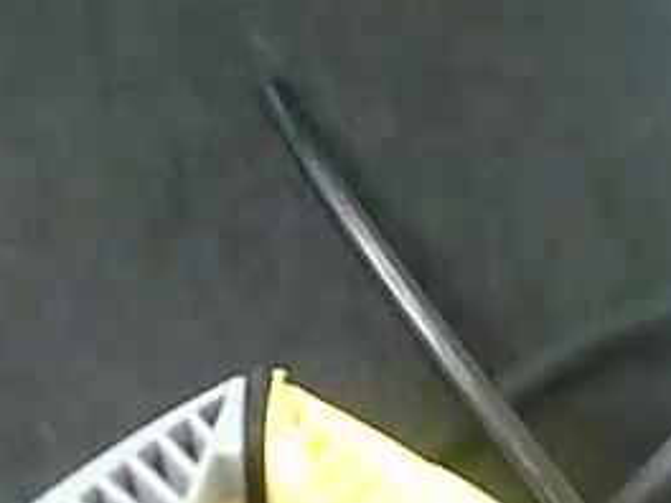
**How far does the spot at pixel 224,456 lie from the point of view of this shot? Reply in plain English.**
The spot at pixel 224,456 is at a depth of 11.3 cm.

**Calculate the distance from the spot at pixel 334,303 to the spot at pixel 405,67. Reply in plain English.**
The Euclidean distance from the spot at pixel 334,303 to the spot at pixel 405,67 measures 4.4 cm.

**Guess how far the spot at pixel 97,174 is from the lens. Reply in plain English.**
The scene depth at the spot at pixel 97,174 is 19.3 cm.

**What's the z-distance of the spot at pixel 555,339 from the camera? Reply in plain English.**
The spot at pixel 555,339 lies at roughly 17.9 cm from the camera.

**Estimate how far from the lens the spot at pixel 573,252 is. Reply in plain English.**
The depth of the spot at pixel 573,252 is 18.4 cm.

**Work out how far the spot at pixel 405,67 is from the camera's viewpoint. Reply in plain English.**
From the lens, the spot at pixel 405,67 is about 19.7 cm away.

**How far is the spot at pixel 334,303 from me, looking through this camera? Reply in plain English.**
The spot at pixel 334,303 sits 18.3 cm from the camera.

**How far is the spot at pixel 57,339 from me, looking through this camera? Reply in plain English.**
By my estimate, the spot at pixel 57,339 is 18.3 cm from the camera.

